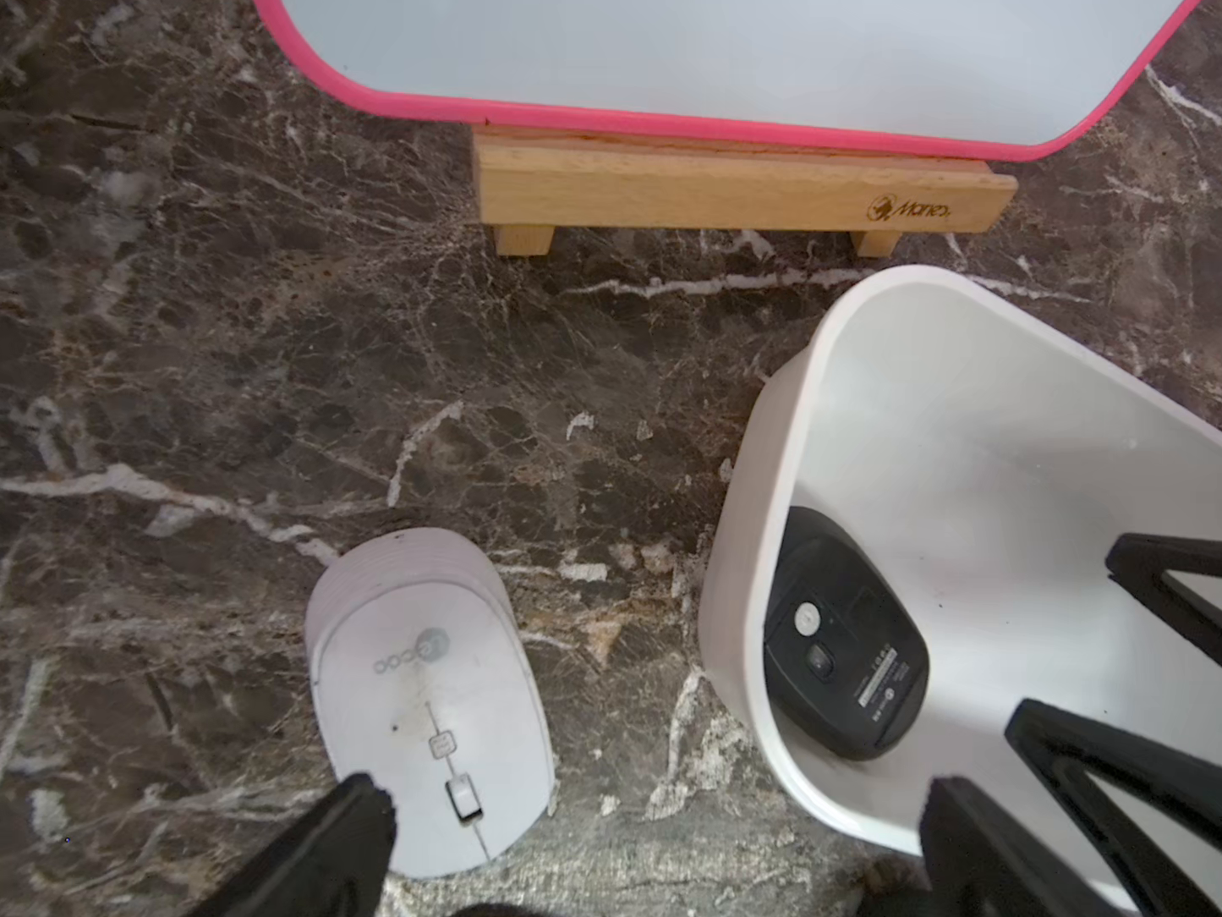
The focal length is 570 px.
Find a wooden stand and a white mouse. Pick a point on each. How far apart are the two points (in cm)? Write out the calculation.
Wooden stand: pixel (553, 179), depth ≈ 15.5 cm
White mouse: pixel (430, 711), depth ≈ 15.8 cm
Gap in the image plane ≈ 14.1 cm
Depth gap = 15.8 - 15.5 = 0.3 cm
Distance = √(gap in the image plane² + depth gap²) = √(14.1² + 0.3²) = 14.1 cm
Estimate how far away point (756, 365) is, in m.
0.235
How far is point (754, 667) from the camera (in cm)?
15.0
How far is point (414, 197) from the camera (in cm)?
19.9
